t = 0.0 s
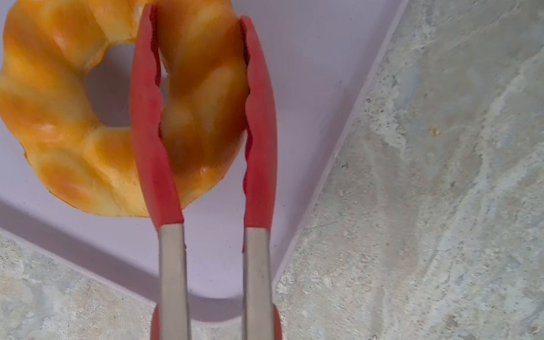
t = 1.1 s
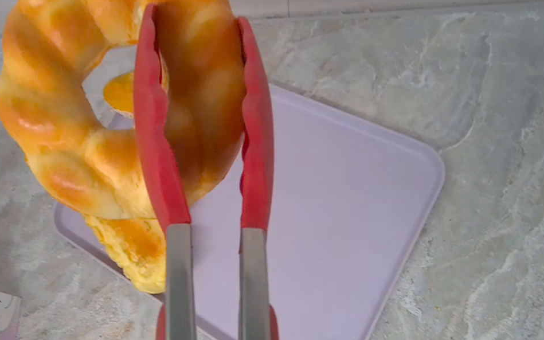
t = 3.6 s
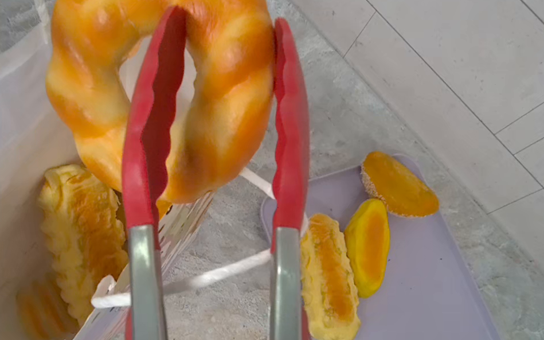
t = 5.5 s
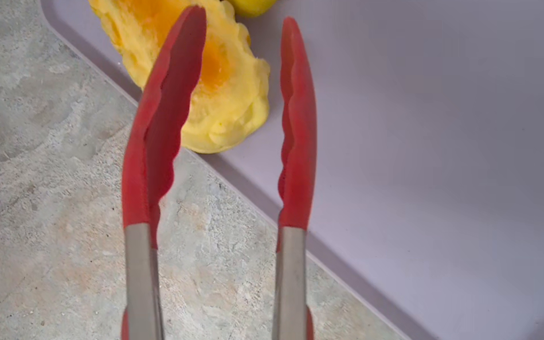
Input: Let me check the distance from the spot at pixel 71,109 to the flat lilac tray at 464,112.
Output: 25.5 cm
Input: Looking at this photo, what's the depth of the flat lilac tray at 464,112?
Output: 23.7 cm
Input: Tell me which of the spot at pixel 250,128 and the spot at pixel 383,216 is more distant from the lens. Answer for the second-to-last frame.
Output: The spot at pixel 383,216
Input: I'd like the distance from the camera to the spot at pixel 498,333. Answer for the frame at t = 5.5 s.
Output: 21.5 cm
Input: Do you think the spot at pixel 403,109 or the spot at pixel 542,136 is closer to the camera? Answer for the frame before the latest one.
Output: The spot at pixel 542,136
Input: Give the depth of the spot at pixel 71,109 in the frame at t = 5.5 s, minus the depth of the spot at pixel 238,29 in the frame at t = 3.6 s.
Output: 13.8 cm
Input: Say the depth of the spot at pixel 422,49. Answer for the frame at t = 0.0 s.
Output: 21.3 cm
